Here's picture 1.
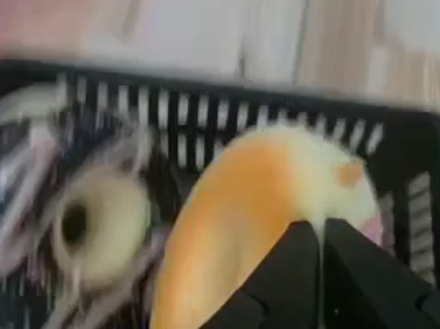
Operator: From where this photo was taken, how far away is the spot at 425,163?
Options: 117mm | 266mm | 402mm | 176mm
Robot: 176mm
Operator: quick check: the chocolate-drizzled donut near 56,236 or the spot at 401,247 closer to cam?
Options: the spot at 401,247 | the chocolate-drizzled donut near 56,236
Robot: the chocolate-drizzled donut near 56,236
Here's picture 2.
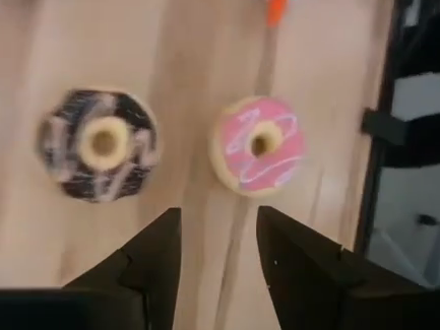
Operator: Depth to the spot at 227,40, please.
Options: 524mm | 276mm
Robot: 276mm
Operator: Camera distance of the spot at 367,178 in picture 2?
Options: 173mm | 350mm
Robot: 350mm
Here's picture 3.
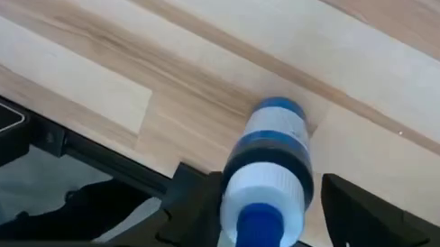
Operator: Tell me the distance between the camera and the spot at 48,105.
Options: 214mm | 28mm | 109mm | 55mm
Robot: 214mm
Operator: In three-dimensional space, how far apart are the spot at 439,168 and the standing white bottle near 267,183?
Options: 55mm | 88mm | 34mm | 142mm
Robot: 142mm
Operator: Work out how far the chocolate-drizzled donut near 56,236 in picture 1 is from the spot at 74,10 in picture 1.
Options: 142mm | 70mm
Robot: 142mm
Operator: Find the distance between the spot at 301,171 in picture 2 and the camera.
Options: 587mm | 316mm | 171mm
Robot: 316mm
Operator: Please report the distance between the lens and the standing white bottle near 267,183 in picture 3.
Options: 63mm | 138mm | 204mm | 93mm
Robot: 93mm
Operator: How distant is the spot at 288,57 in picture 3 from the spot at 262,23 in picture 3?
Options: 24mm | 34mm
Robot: 24mm
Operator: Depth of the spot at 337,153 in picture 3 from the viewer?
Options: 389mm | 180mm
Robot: 180mm
